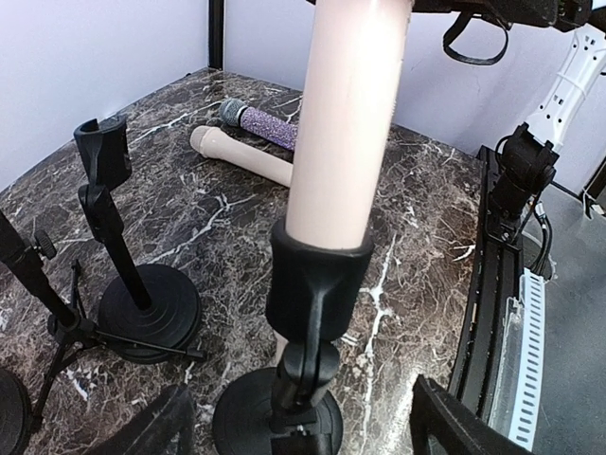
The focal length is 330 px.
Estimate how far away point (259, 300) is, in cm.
33.5
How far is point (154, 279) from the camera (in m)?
0.32
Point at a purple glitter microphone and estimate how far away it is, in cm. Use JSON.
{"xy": [237, 114], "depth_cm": 52.2}
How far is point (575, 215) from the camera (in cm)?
50.9
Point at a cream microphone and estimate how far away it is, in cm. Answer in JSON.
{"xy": [209, 141], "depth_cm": 45.9}
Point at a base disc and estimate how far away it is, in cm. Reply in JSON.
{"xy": [242, 411], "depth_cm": 24.5}
